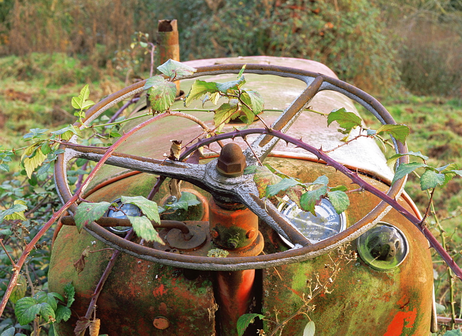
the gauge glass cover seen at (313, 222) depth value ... 938 millimeters
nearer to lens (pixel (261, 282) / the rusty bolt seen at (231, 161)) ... The rusty bolt seen at (231, 161)
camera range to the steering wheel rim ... 860 millimeters
